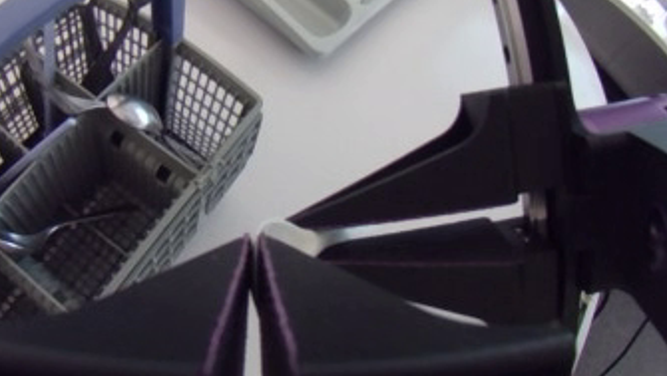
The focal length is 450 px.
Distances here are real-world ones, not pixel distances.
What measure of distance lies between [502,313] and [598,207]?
0.042m

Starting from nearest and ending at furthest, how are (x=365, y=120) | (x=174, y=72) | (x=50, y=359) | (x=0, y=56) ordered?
1. (x=50, y=359)
2. (x=0, y=56)
3. (x=174, y=72)
4. (x=365, y=120)

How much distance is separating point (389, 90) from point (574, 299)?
359 mm

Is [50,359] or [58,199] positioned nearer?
[50,359]

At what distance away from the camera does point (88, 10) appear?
9.51 inches

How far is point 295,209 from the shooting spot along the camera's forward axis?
36.9 centimetres

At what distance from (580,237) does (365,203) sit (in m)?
0.067

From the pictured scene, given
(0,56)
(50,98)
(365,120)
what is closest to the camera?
(0,56)

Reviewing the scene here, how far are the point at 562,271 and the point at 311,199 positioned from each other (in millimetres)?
269

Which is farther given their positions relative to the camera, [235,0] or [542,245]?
[235,0]

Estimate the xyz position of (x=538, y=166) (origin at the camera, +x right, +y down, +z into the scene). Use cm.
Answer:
(6.0, -0.5, 12.1)

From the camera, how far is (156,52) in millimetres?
251

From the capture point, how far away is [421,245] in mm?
150

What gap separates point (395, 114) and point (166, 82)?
0.801ft

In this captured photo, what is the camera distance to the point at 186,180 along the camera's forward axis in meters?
0.244

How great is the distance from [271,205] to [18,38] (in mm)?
259

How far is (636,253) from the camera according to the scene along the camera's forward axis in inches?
4.33

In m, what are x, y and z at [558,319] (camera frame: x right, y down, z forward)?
(0.073, 0.043, 0.128)

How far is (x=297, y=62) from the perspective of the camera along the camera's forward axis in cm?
42.9

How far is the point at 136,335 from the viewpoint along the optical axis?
1.83 inches

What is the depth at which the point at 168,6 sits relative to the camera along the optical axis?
22.0 cm

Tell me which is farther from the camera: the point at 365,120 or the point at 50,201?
the point at 365,120

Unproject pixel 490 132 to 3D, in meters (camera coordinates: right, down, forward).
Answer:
(0.043, -0.014, 0.118)
